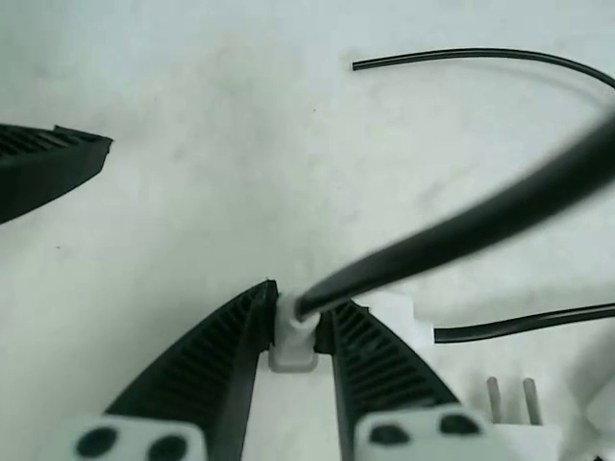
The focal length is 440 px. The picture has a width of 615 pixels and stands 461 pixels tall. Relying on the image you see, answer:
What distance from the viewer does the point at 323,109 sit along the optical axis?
0.20m

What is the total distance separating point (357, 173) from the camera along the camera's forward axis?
186 mm

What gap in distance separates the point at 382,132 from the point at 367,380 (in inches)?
4.98

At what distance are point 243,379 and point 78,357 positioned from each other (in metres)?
0.09

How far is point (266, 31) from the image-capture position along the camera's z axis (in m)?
0.21

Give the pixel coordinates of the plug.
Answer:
(291, 338)

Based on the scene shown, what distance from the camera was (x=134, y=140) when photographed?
192 mm

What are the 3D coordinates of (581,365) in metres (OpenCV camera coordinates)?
(0.102, 0.051, 0.160)

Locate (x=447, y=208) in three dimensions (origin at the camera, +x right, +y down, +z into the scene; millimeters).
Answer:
(59, -6, 179)

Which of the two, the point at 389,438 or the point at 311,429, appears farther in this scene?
the point at 311,429

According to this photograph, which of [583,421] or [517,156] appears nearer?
[583,421]

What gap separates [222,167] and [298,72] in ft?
0.19

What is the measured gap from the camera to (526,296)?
16.8 centimetres

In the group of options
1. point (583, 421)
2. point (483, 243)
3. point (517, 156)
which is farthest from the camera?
point (517, 156)

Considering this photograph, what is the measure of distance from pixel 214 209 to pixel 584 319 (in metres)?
0.15

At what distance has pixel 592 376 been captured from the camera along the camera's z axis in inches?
6.24

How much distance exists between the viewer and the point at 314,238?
177mm

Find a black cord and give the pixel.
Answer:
(461, 226)

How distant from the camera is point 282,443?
0.15 meters
